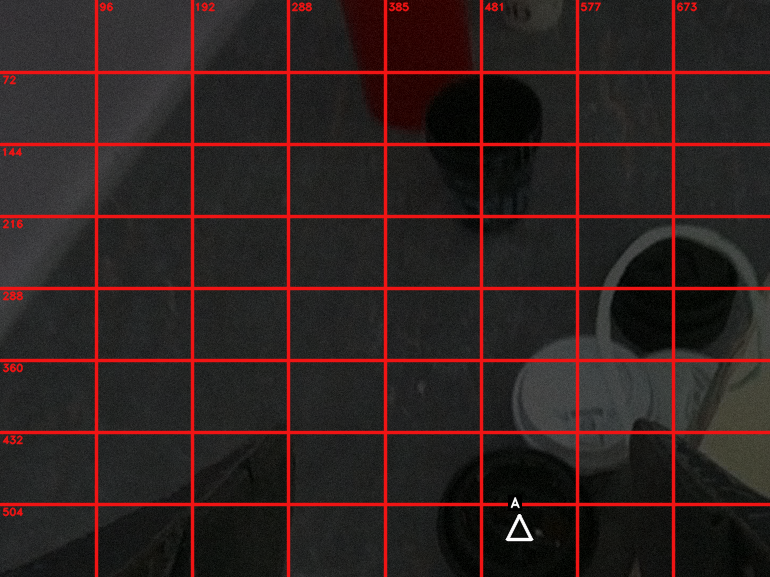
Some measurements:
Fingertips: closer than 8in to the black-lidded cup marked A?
no

